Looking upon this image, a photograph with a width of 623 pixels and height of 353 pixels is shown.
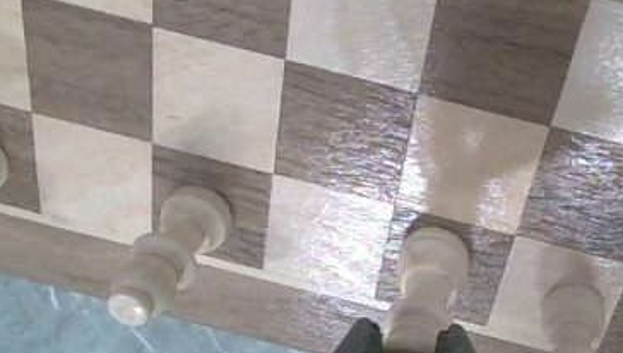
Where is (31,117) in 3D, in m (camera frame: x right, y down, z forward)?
(-0.067, -0.014, 0.198)

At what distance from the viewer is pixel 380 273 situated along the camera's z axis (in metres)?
0.192

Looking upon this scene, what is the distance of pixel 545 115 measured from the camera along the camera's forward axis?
160mm

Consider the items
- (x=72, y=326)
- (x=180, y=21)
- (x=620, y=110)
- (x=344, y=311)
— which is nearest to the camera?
(x=620, y=110)

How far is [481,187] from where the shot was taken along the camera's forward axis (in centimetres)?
17.2

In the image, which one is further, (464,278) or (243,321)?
(243,321)

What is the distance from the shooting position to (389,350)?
0.143 metres

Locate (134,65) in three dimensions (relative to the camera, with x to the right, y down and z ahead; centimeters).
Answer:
(-3.9, -2.5, 18.3)

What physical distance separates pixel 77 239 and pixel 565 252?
0.130 meters

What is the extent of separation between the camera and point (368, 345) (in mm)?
123

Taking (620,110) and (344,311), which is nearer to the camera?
(620,110)

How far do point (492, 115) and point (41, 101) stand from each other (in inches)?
4.28

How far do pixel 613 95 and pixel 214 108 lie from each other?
0.300 feet

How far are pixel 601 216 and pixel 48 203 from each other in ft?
0.469

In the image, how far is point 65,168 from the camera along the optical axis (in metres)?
0.203

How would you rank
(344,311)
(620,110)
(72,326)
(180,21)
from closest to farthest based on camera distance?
(620,110) → (180,21) → (344,311) → (72,326)

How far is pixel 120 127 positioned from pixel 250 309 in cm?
5.9

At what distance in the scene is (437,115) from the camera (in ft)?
0.549

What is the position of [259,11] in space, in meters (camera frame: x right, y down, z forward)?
(-0.010, -0.035, 0.168)

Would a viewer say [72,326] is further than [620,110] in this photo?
Yes

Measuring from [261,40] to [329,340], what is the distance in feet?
0.281

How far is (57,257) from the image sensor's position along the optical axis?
0.717 feet

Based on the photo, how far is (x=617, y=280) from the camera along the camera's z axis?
0.568ft
